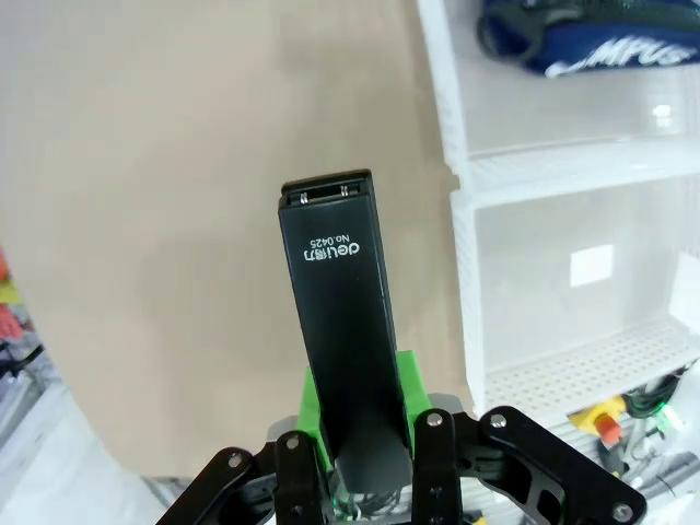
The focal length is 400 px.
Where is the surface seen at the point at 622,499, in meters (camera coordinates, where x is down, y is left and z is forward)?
(0.054, -0.066, 0.065)

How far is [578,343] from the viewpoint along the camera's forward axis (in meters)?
0.400

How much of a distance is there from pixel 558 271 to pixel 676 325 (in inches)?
6.89

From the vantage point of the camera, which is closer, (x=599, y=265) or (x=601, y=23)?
(x=601, y=23)

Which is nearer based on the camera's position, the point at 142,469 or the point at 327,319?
the point at 327,319

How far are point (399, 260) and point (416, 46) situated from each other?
0.180m

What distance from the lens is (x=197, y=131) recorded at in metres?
0.279

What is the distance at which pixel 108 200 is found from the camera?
11.22 inches

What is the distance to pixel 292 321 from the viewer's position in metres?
0.350

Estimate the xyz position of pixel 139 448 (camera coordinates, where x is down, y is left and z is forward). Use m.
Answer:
(0.204, 0.233, 0.382)

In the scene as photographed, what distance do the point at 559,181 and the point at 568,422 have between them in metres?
0.468

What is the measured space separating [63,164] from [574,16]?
1.319 ft

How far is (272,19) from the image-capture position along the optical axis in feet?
0.836

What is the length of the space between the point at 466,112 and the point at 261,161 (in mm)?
172

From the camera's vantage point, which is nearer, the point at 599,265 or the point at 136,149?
the point at 136,149

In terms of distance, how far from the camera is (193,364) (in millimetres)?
352

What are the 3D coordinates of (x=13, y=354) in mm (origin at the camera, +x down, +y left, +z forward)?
(352, 1382, 1227)

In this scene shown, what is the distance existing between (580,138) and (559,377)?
247 mm

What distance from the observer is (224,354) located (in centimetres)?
35.3

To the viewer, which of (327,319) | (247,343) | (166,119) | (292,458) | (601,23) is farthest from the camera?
(247,343)

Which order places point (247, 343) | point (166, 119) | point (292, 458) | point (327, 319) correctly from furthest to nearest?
point (247, 343)
point (166, 119)
point (327, 319)
point (292, 458)

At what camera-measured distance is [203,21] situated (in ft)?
0.810

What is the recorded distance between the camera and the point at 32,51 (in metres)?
0.222
